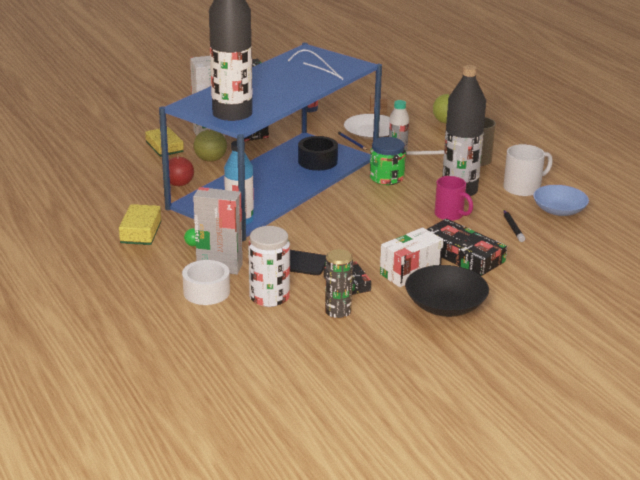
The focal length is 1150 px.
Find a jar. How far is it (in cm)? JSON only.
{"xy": [269, 266], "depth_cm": 225.0}
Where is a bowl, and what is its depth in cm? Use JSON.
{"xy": [560, 200], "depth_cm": 270.4}
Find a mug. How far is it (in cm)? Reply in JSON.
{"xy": [451, 198], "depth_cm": 259.5}
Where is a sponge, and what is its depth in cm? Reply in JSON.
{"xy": [155, 141], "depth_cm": 289.4}
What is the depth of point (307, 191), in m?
2.715
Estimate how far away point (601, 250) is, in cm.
251.7
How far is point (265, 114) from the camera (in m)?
2.502
